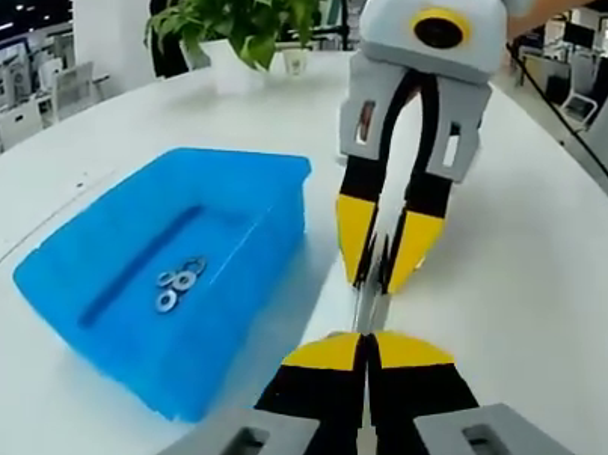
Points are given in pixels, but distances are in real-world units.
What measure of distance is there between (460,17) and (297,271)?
0.164 m

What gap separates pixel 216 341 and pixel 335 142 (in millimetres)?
293

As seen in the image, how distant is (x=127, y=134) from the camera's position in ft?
1.572

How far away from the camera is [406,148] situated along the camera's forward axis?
346mm

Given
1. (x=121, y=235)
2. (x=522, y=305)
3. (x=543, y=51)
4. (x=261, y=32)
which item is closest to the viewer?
(x=522, y=305)

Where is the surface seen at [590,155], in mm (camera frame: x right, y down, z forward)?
(354, -81, 270)

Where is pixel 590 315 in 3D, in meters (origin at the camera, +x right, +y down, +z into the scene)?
(0.163, 0.060, 0.125)

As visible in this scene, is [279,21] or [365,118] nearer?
[365,118]

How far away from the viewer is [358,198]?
0.164m

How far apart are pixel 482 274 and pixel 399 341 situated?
0.347ft

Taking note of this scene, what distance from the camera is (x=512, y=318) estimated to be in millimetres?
142

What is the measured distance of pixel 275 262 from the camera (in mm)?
185

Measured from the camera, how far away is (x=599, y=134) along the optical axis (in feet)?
0.850

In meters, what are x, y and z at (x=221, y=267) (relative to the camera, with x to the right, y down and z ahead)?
(-0.035, 0.017, 0.130)

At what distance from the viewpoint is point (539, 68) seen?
3.588 metres

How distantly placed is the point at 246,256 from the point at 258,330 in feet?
0.133

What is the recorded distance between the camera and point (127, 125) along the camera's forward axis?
52.8 cm

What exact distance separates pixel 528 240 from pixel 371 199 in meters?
0.132

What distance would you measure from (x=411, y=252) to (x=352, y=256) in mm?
31

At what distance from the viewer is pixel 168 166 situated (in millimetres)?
227

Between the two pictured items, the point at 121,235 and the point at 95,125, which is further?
the point at 95,125

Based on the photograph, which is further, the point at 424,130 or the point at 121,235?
the point at 121,235

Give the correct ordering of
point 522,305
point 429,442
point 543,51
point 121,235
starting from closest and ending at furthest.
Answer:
point 429,442 → point 522,305 → point 121,235 → point 543,51
